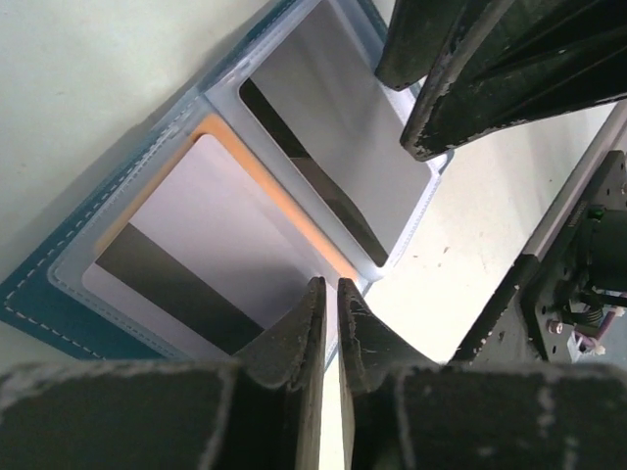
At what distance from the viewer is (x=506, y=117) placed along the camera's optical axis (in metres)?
0.13

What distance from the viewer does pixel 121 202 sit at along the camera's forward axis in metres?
0.11

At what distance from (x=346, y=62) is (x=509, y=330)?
202 millimetres

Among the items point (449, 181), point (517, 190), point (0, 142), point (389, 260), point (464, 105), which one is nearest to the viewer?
point (0, 142)

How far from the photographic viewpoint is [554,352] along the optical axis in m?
0.29

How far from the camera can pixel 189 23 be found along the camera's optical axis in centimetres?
12.5

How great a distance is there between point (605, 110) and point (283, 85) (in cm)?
34.4

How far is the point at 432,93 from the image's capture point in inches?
4.77

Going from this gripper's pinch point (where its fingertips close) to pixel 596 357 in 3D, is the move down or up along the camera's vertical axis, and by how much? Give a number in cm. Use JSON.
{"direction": "down", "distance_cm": 9.5}

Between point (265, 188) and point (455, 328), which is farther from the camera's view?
point (455, 328)

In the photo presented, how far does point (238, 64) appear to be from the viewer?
126 mm

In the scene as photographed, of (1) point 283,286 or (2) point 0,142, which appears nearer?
(2) point 0,142

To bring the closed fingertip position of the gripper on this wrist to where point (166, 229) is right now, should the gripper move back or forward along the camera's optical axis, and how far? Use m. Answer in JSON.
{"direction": "back", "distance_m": 0.034}

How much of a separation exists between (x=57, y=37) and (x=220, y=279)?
74mm

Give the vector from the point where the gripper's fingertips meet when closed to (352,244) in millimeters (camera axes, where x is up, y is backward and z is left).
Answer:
(15, -8, -8)

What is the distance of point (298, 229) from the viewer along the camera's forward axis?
5.65 inches

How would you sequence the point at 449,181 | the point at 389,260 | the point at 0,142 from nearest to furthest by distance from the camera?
the point at 0,142 < the point at 389,260 < the point at 449,181

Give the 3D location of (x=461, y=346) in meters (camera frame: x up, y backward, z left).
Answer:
(-0.063, -0.233, -0.084)

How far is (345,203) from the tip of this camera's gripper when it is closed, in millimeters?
31

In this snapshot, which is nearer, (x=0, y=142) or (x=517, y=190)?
(x=0, y=142)

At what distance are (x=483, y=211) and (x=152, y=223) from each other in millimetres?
185

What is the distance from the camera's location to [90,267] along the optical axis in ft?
0.34

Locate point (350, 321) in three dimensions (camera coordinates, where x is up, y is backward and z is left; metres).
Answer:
(-0.021, -0.101, -0.009)

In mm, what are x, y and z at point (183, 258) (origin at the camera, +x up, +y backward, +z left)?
(-6, -119, 36)

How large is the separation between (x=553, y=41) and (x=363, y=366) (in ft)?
0.32

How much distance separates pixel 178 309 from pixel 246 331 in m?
0.02

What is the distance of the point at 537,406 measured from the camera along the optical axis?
3.1 cm
